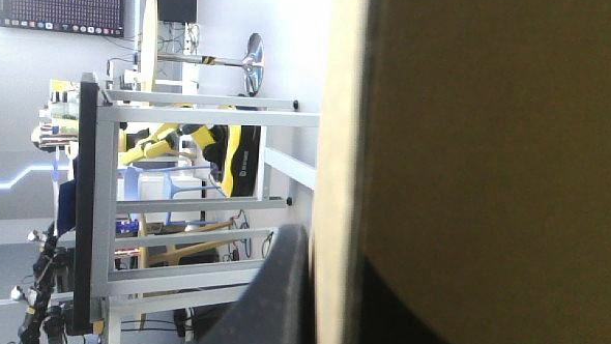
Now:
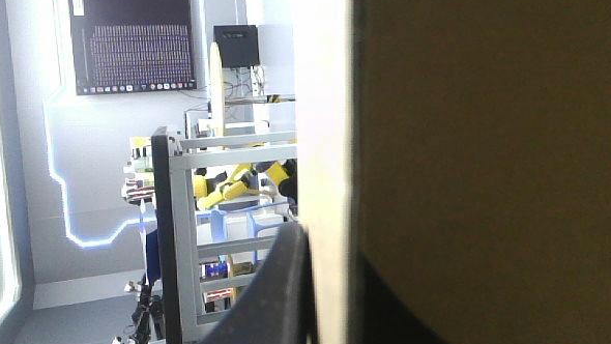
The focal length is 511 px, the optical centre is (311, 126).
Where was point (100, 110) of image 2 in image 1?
[13, 45]
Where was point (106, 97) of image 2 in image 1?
[21, 32]
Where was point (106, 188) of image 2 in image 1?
[11, 129]
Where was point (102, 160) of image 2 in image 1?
[8, 99]
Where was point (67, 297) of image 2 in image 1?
out of view
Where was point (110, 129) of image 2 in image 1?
[22, 66]
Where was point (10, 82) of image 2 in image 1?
out of view
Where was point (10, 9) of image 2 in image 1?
out of view
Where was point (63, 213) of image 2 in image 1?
out of view
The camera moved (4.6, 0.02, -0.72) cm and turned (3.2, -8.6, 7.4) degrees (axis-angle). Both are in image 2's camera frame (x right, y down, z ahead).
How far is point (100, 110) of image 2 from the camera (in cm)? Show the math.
In image 1: (13, 45)
Lens distortion: small
With the camera's turn undone = (13, 45) rotated by (-3.2, 8.6, -7.4) degrees = (104, 110)
Disparity in x = 104 - 100 = 4 px, too small to triangulate
Estimated depth ~ 458.6 cm
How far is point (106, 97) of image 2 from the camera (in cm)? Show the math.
In image 1: (21, 32)
Lens distortion: small
With the camera's turn undone = (21, 32) rotated by (-3.2, 8.6, -7.4) degrees = (109, 97)
Disparity in x = 109 - 106 = 3 px, too small to triangulate
Estimated depth ~ 457.7 cm
